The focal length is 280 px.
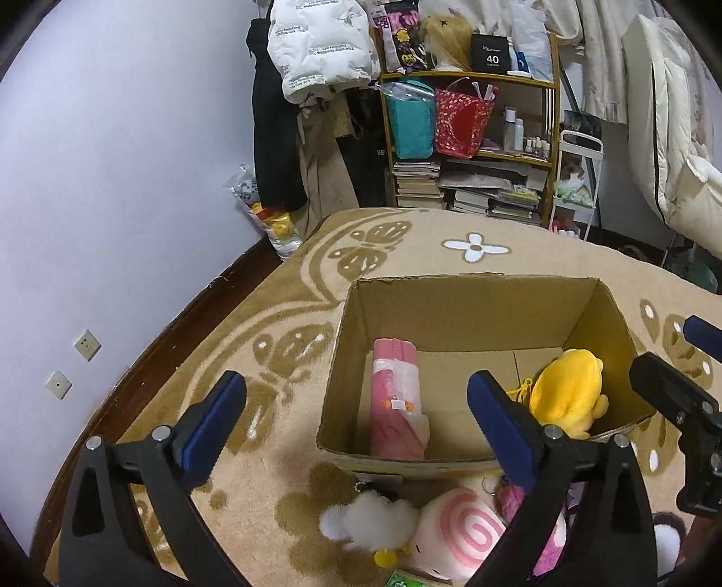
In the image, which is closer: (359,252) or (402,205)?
(359,252)

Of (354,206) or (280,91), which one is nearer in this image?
(280,91)

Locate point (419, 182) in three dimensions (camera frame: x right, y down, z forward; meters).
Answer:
(0.255, -0.463, 1.061)

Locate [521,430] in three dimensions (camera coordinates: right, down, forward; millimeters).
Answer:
(49, 41, 66)

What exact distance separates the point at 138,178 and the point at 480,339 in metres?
1.09

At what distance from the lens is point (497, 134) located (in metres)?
0.92

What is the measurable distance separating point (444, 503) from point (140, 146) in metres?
1.17

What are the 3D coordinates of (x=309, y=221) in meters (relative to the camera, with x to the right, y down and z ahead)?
(-0.207, -0.317, 1.173)

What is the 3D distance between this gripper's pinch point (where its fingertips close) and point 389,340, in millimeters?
155

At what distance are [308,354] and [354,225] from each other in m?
0.33

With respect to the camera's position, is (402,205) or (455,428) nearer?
(455,428)

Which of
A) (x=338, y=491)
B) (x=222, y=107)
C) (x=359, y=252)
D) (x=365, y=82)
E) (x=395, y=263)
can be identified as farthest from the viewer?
(x=222, y=107)

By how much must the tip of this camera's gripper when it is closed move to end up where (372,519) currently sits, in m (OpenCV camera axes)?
(0.011, 0.125, 0.020)

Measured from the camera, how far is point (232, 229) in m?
1.14

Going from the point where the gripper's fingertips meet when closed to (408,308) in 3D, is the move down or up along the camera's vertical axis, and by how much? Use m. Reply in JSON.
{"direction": "up", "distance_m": 0.022}

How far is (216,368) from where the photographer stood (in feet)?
1.09

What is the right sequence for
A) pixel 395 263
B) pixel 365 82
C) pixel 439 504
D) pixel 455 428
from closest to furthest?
pixel 439 504 → pixel 455 428 → pixel 395 263 → pixel 365 82

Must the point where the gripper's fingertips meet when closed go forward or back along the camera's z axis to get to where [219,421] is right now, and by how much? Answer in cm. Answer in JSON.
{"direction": "back", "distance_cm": 5.2}

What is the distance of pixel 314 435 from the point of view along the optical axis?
0.25 metres

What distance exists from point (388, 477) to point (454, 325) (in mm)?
154

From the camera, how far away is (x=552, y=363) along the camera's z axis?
8.52 inches

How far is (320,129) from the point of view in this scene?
0.94 metres

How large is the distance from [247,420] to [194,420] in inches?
9.29

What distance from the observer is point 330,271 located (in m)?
0.46

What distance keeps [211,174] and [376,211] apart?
30.72 inches

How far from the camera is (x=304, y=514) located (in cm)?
18.5

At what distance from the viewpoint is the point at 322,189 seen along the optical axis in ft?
3.66
